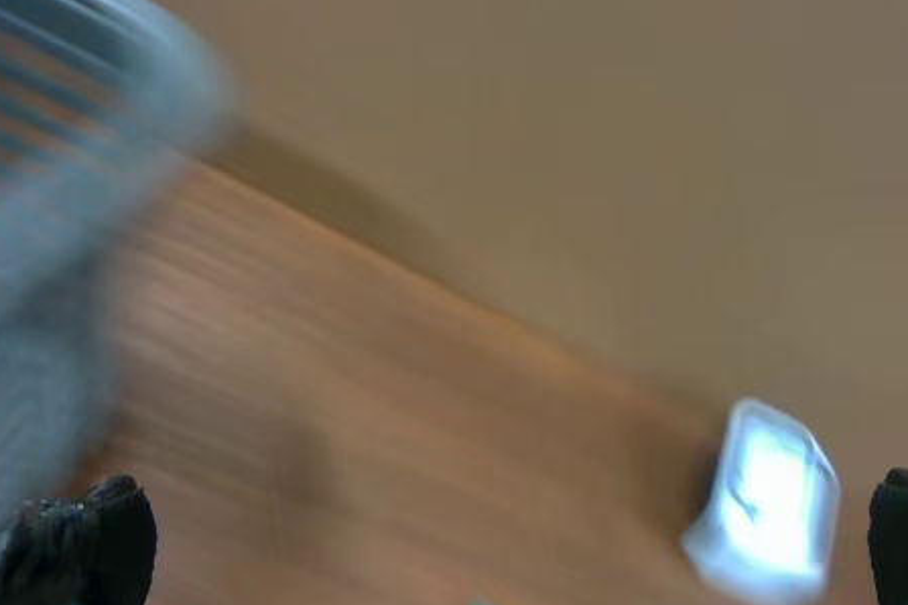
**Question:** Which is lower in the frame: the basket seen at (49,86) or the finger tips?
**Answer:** The finger tips.

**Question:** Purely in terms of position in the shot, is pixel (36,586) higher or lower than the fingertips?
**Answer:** Lower.

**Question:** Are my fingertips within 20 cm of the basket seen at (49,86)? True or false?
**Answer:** False.

